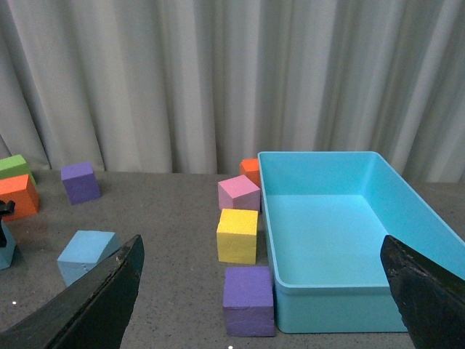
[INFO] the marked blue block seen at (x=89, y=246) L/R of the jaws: left
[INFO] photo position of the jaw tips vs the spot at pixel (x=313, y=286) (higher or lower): higher
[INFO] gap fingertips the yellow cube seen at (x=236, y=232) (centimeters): 33.5
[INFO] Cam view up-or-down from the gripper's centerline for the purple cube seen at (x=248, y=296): down
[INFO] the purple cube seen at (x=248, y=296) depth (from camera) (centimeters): 34.1
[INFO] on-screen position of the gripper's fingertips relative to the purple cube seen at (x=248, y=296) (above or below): above
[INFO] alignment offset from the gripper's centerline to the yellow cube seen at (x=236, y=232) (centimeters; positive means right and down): [-0.4, 21.5]
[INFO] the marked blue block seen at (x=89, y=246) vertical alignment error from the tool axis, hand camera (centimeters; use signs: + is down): 22.3
